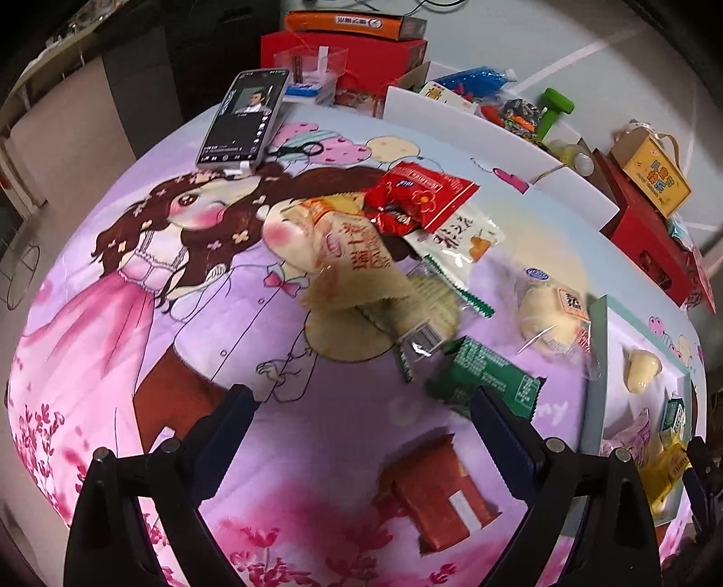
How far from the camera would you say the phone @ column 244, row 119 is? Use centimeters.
Around 23.5 centimeters.

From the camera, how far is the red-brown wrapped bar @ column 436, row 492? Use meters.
Around 0.132 meters.

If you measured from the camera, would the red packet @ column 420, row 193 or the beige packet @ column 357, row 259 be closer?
The beige packet.

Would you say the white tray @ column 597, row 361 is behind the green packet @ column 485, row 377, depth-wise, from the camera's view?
Yep.

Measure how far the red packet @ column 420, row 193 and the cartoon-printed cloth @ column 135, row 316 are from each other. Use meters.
Around 0.241 meters.

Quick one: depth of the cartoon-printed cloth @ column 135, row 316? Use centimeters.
Around 16.7 centimeters.

